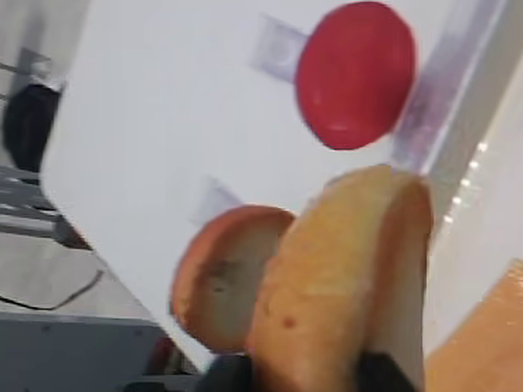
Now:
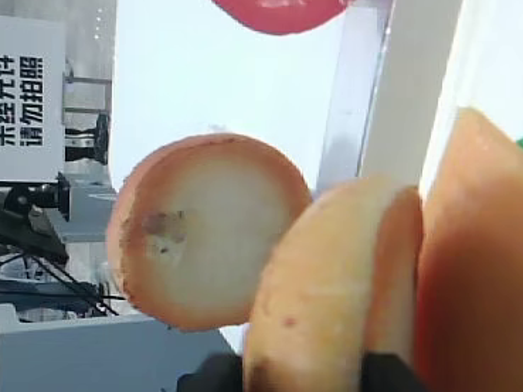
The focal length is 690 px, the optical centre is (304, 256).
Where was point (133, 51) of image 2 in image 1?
[106, 81]
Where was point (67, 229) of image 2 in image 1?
out of view
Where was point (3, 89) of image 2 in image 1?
out of view
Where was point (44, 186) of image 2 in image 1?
out of view
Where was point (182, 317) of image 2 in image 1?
[216, 342]
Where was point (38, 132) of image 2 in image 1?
out of view
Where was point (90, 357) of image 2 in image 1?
out of view
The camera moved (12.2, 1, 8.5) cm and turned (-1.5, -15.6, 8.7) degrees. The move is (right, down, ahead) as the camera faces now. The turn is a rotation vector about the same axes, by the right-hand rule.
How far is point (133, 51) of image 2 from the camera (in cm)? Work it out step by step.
Same point in image 1: (106, 81)
Lens distortion: small
With the camera's turn undone = (106, 81) rotated by (1.5, 15.6, -8.7) degrees = (273, 87)
Parallax in x = 273 − 133 = 140 px
Pixels from centre = 273 − 304 = -31 px
Depth = (focal length × move right − pixels from centre × move ahead) ÷ parallax = (690 × 12.2 − (-31) × 8.5) ÷ 140 = (8418 − (-263.5)) ÷ 140 = 8681.5 ÷ 140 = 62.0 cm
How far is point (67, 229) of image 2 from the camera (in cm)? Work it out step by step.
Same point in image 1: out of view, so can't triangulate
Depth ≈ 127.6 cm
